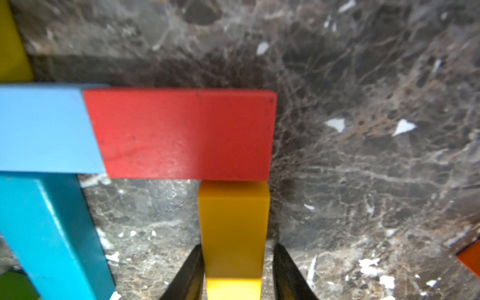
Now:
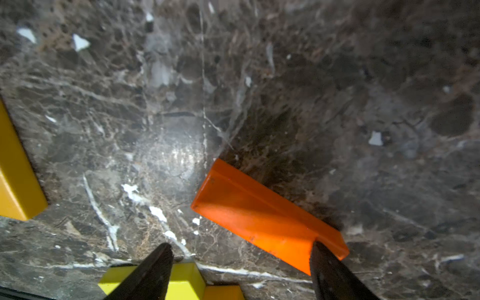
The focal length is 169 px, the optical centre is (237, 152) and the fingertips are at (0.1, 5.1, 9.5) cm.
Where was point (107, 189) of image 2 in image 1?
[337, 267]
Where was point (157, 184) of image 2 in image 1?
[407, 254]
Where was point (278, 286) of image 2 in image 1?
out of view
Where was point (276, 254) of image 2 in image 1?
out of view
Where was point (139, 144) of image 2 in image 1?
[410, 219]
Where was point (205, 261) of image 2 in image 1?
out of view
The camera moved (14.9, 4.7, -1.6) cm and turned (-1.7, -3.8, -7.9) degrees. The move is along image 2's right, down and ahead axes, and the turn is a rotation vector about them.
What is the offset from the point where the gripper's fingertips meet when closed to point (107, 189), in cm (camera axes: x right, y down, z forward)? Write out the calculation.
In image 1: (337, 267)
Lens distortion: small
With the camera's turn undone = (337, 267) rotated by (1.7, 3.8, 7.9) degrees = (333, 278)
Shift in x = 333 - 107 = 226 px
Pixels from centre = 333 - 237 = 96 px
Depth = (focal length * move right - pixels from centre * move ahead) / shift = (169 * 14.9 - 96 * (-1.6)) / 226 = (2518.1 - (-153.6)) / 226 = 2671.7 / 226 = 11.8 cm
Right of the camera ~ -9.2 cm
Down from the camera ~ 2.4 cm
Offset = (right, down, depth) - fingertips = (-9.2, 2.4, 11.8) - (0.1, 5.1, 9.5) = (-9.3, -2.7, 2.3) cm
Is that point where the fingertips would close? no
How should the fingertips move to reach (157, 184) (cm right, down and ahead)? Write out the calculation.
In image 1: (407, 254)
Lens distortion: small
With the camera's turn undone = (407, 254) rotated by (1.7, 3.8, 7.9) degrees = (411, 278)
Shift in x = 411 - 157 = 254 px
Pixels from centre = 411 - 237 = 174 px
Depth = (focal length * move right - pixels from centre * move ahead) / shift = (169 * 14.9 - 174 * (-1.6)) / 254 = (2518.1 - (-278.4)) / 254 = 2796.5 / 254 = 11.0 cm
Right of the camera ~ -5.3 cm
Down from the camera ~ 1.9 cm
Offset = (right, down, depth) - fingertips = (-5.3, 1.9, 11.0) - (0.1, 5.1, 9.5) = (-5.4, -3.2, 1.5) cm
Is that point where the fingertips would close? no
